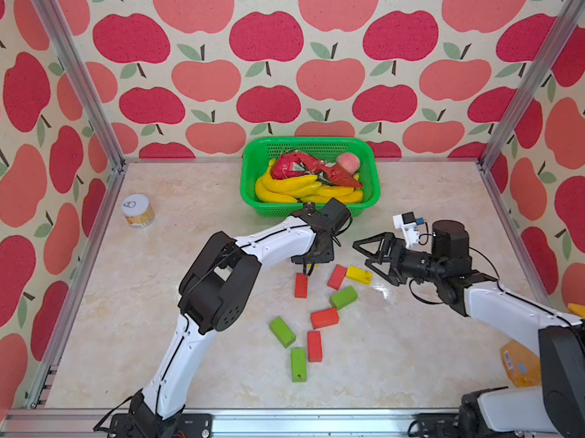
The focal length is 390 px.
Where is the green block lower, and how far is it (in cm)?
(298, 365), 82.6 cm
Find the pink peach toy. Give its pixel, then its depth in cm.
(350, 161), 113.8 cm
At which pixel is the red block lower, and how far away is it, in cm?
(314, 338), 86.3 cm
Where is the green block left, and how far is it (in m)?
(279, 327), 0.879 m
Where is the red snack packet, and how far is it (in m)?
(288, 164), 1.104 m
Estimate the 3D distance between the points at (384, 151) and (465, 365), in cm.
64.9
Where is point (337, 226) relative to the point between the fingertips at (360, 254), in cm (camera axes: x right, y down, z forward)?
-5.5, -6.6, -3.0
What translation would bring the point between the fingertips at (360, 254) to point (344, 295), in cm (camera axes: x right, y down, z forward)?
-2.5, 10.8, 6.4
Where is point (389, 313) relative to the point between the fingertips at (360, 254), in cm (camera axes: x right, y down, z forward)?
8.1, 14.9, 5.5
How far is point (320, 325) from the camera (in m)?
0.895
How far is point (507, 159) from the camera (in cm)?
117.5
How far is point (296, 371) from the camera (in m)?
0.817
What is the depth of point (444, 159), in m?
1.278
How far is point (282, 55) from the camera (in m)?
1.009
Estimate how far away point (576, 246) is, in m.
0.895
